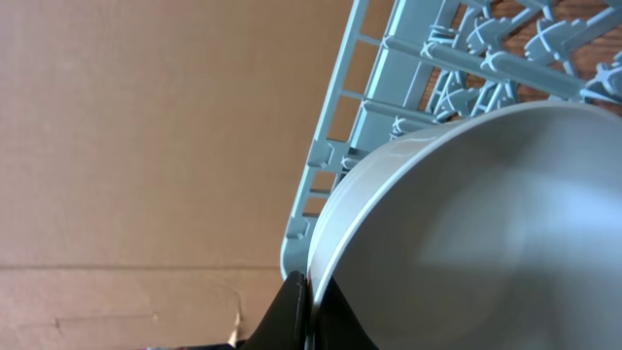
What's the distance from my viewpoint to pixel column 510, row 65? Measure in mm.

About 160 millimetres.

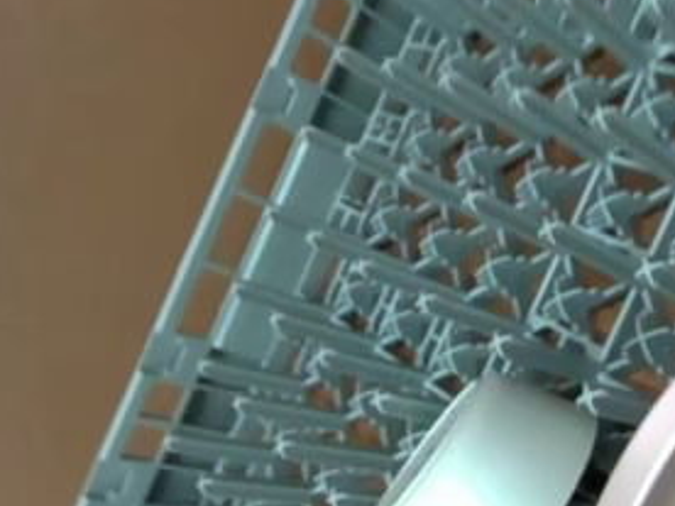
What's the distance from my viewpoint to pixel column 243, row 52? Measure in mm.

About 634 millimetres.

